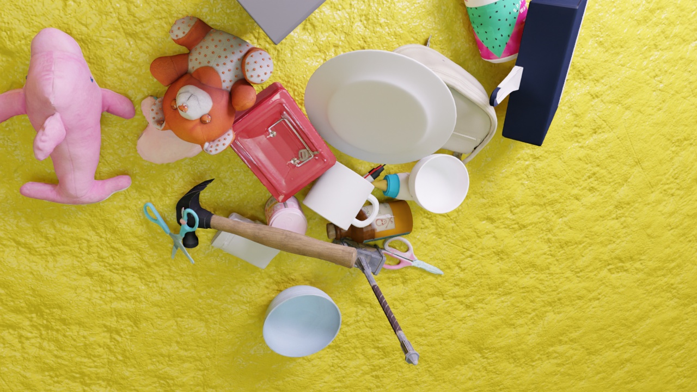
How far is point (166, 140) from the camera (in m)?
0.74
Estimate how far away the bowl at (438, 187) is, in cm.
88.2
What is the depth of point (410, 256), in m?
1.02
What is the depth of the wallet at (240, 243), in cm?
90.3
